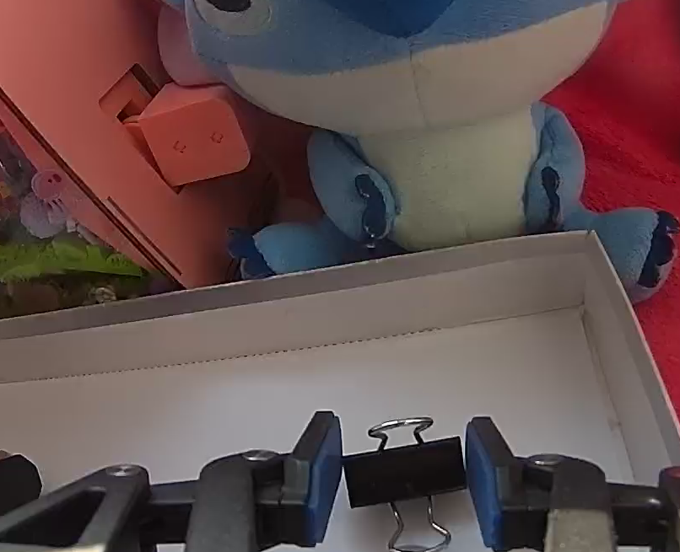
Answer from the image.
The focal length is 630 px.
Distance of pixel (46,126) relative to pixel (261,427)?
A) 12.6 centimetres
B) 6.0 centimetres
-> A
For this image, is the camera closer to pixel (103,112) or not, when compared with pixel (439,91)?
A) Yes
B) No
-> B
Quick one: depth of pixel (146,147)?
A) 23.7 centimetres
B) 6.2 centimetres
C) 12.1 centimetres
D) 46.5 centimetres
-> A
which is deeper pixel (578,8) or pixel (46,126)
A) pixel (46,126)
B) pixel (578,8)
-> A
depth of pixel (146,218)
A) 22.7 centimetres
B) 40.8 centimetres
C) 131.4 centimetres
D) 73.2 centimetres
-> A
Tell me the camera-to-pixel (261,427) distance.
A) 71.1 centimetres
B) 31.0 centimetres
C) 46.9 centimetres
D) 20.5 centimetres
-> D
